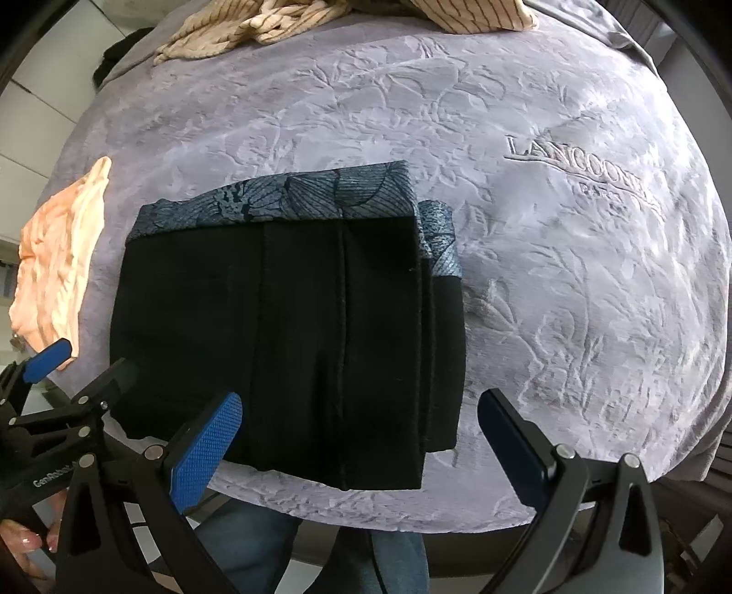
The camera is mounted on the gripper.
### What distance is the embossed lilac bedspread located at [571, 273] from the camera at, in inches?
6.4

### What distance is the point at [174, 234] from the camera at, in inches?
6.9

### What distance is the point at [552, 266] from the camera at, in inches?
6.7

